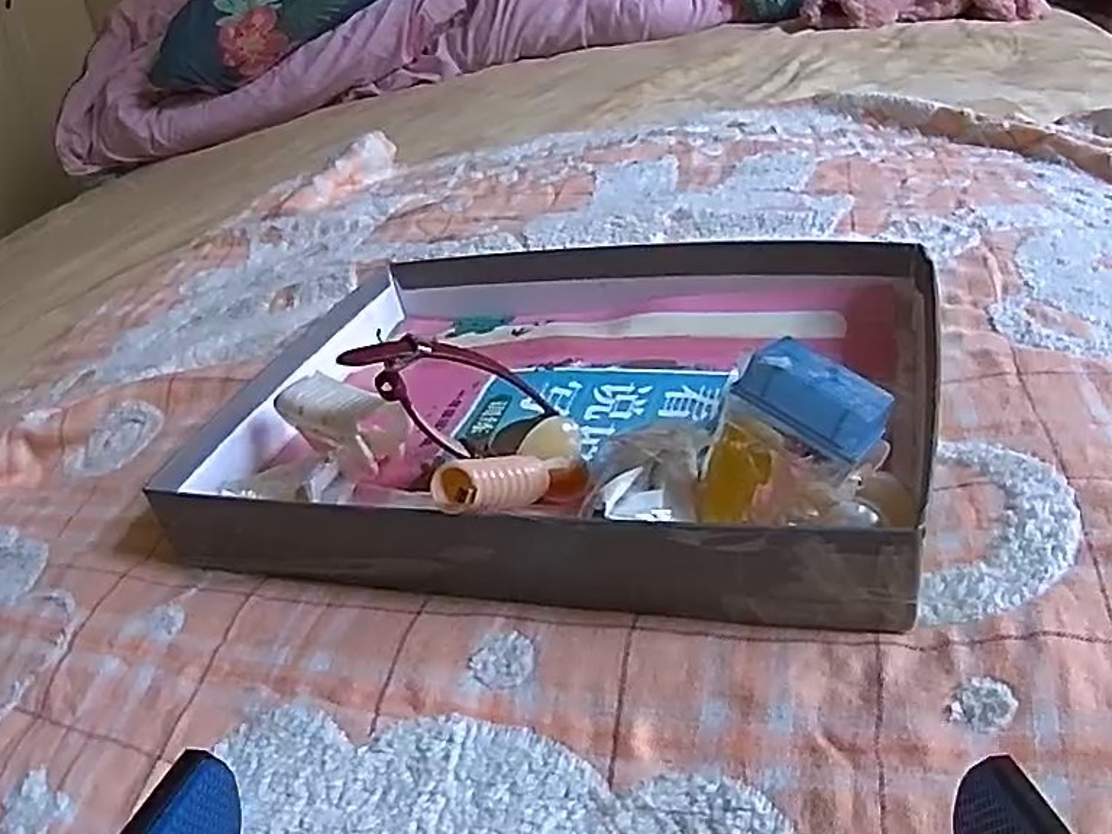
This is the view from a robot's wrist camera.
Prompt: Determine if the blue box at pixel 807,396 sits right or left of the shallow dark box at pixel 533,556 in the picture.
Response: right

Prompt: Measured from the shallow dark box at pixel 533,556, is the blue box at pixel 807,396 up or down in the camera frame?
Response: up

